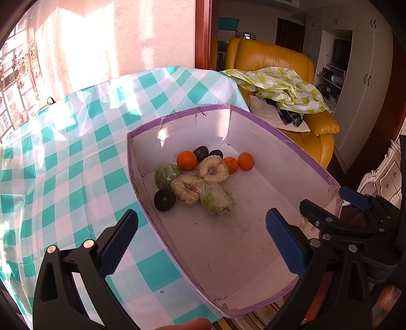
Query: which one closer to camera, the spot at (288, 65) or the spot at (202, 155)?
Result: spot at (202, 155)
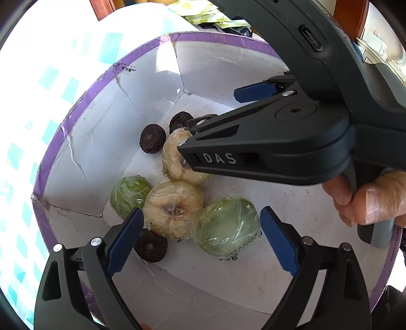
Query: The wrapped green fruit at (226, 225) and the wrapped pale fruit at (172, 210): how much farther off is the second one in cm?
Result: 2.8
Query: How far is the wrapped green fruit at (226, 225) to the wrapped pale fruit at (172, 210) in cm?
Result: 5.6
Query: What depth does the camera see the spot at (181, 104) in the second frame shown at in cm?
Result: 23.0
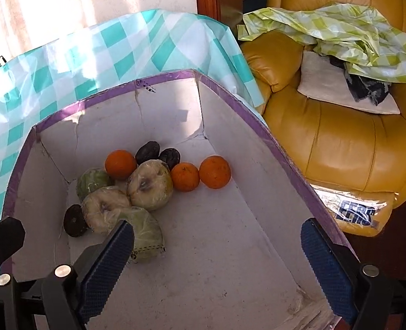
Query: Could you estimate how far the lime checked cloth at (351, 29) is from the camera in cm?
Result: 67.6
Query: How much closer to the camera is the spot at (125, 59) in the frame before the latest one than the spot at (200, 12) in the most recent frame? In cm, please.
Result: 47.9
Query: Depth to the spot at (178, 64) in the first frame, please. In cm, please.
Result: 65.8
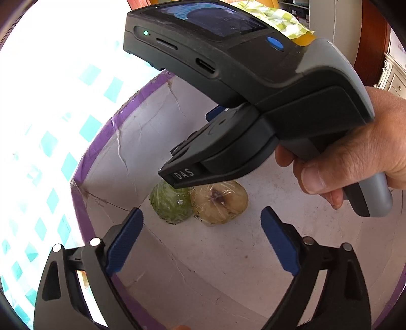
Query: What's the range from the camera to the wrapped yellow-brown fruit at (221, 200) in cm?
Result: 15.8
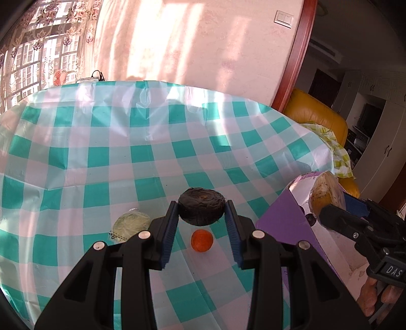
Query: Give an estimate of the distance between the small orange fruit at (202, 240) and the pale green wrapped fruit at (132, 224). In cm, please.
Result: 10.2
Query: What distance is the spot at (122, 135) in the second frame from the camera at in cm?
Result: 17.4
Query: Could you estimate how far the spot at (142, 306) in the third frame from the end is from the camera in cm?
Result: 20.8
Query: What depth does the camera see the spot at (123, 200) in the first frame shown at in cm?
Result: 28.4
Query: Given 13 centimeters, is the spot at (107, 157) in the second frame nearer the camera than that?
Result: no
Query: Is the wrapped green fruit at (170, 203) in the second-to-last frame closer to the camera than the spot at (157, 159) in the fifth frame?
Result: yes
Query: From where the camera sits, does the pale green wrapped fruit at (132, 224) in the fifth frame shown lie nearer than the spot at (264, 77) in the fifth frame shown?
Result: yes
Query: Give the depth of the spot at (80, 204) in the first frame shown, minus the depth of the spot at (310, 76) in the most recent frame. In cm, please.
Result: -289.6
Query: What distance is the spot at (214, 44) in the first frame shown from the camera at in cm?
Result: 64.0
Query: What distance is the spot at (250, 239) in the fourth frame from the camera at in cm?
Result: 15.9
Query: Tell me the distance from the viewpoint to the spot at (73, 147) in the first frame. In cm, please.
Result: 39.0
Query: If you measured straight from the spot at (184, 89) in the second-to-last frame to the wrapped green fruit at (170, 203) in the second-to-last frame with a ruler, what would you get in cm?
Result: 14.0
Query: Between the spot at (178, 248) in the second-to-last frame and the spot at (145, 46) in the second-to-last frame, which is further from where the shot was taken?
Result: spot at (178, 248) in the second-to-last frame
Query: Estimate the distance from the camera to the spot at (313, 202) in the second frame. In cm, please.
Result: 16.2
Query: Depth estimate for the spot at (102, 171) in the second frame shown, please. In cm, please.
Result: 16.3
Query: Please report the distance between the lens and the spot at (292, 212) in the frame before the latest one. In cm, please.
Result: 16.0
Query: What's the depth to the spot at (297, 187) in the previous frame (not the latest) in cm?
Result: 17.2
